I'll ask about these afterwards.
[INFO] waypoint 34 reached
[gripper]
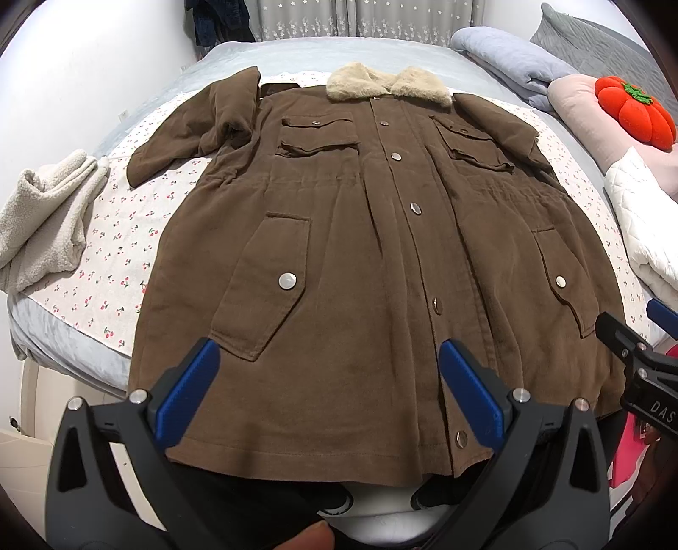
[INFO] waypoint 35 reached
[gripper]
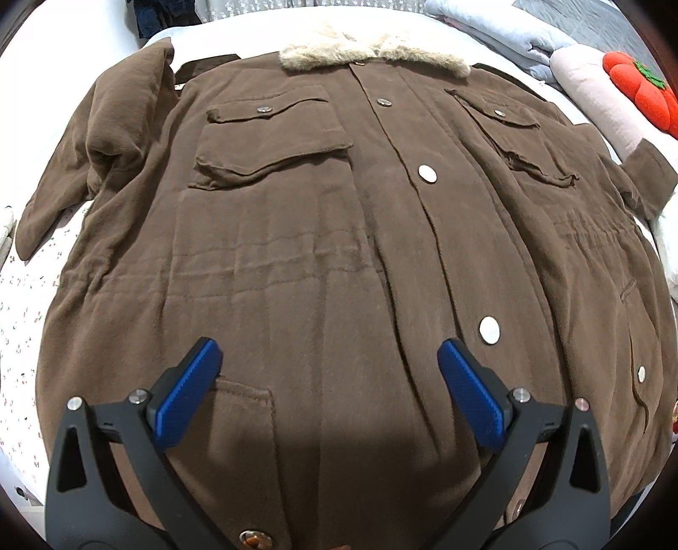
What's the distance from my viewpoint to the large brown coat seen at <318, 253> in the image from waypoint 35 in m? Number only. 0.136
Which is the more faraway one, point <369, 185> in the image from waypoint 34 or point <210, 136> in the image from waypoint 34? point <210, 136> in the image from waypoint 34
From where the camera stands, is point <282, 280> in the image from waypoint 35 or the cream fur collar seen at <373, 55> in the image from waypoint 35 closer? point <282, 280> in the image from waypoint 35
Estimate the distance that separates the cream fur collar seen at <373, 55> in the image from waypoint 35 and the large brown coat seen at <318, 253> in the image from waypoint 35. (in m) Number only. 0.309
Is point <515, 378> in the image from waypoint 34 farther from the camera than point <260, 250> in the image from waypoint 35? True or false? True.
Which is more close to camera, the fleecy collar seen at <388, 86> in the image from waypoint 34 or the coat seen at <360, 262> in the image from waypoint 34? coat
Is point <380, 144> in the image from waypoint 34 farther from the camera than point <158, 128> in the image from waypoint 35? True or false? True.
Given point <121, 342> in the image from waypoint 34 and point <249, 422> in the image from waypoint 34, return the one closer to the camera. point <249, 422> in the image from waypoint 34
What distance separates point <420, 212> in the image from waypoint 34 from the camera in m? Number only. 0.265
